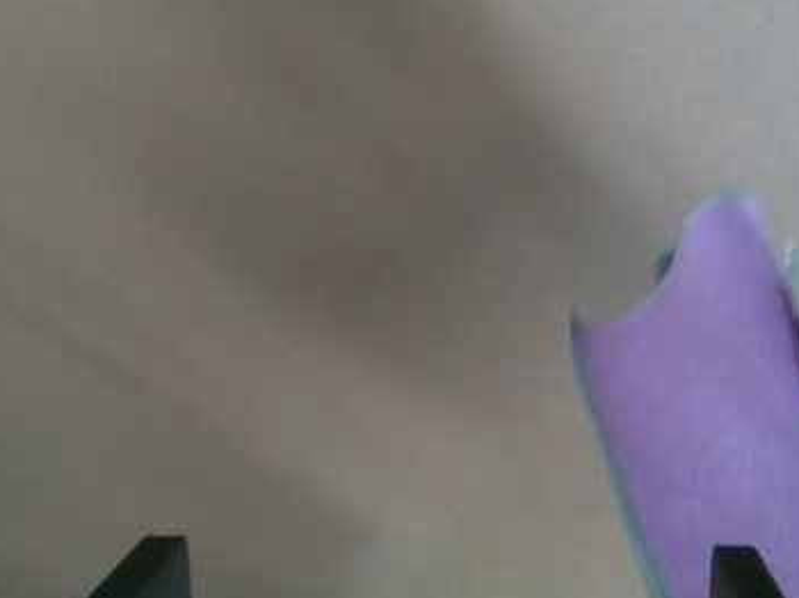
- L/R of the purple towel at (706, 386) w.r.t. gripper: right
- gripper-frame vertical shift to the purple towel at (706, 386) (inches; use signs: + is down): -0.5
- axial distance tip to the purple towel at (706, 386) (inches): 4.4
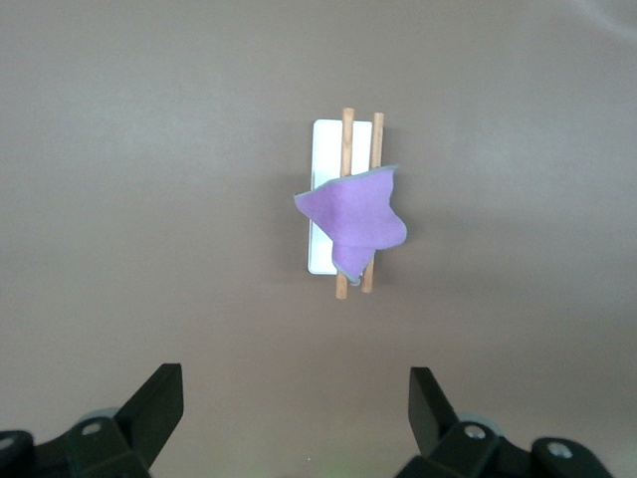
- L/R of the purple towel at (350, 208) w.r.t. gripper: right
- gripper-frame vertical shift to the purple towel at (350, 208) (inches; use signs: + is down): -3.0
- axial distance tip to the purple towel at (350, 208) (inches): 12.9
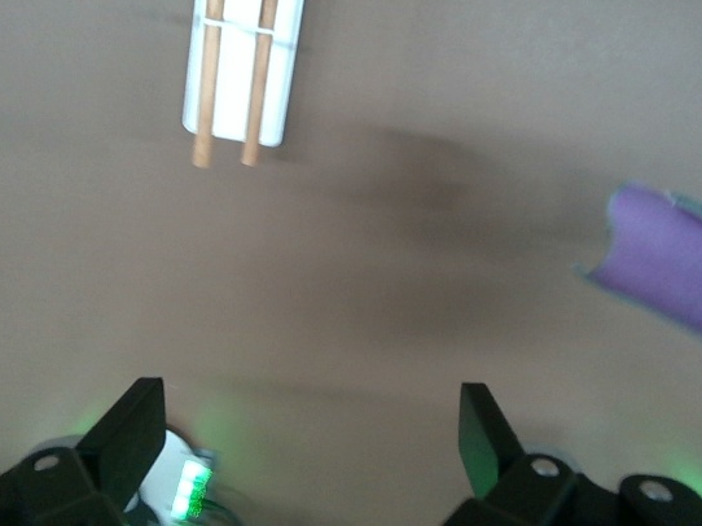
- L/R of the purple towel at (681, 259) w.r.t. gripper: right
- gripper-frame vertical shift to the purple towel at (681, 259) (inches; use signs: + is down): -0.8
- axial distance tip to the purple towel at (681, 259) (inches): 6.8
